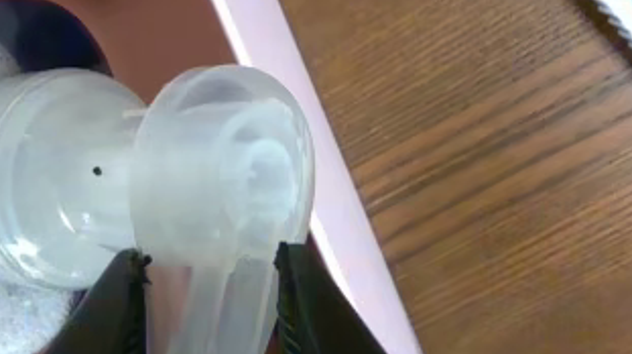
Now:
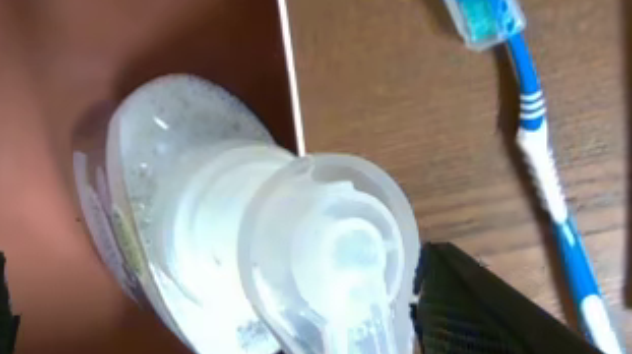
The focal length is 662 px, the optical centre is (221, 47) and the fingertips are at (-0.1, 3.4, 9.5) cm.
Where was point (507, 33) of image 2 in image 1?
out of view
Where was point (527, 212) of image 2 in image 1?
[624, 70]
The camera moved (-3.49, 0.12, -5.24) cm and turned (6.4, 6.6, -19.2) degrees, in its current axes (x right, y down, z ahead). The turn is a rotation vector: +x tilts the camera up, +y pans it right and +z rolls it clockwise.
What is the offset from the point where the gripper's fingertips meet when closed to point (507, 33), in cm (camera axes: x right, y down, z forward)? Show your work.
In image 1: out of view, so can't triangulate
Estimated depth: about 25.1 cm
Right of the camera = (x - centre x) * depth / focal length = (507 - 221) * 25.1 / 662 = 10.8 cm
Down from the camera = (y - centre y) * depth / focal length = (33 - 47) * 25.1 / 662 = -0.5 cm
From the fingertips = (right, down, depth) - fingertips = (10.8, -0.5, 25.1) - (-0.1, 3.4, 9.5) = (10.9, -3.9, 15.6) cm
Between the fingers? no
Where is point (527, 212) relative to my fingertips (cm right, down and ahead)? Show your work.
In image 1: (624, 70)
Lens distortion: small
Corrected for the turn = (624, 70) rotated by (-6.4, -6.6, 19.2) degrees = (494, 254)
Disparity in y = 254 - 212 = 42 px
Pixels from centre = 254 - 47 = 207 px
Depth = (focal length * move down - pixels from centre * move ahead) / disparity = (662 * 0.12 - 207 * (-5.24)) / 42 = (79.44 - (-1084.68)) / 42 = 1164.12 / 42 = 27.7 cm
Right of the camera = (x - centre x) * depth / focal length = (527 - 221) * 27.7 / 662 = 12.8 cm
Down from the camera = (y - centre y) * depth / focal length = (212 - 47) * 27.7 / 662 = 6.9 cm
From the fingertips = (right, down, depth) - fingertips = (12.8, 6.9, 27.7) - (-0.1, 3.4, 9.5) = (12.9, 3.5, 18.2) cm
Between the fingers? no
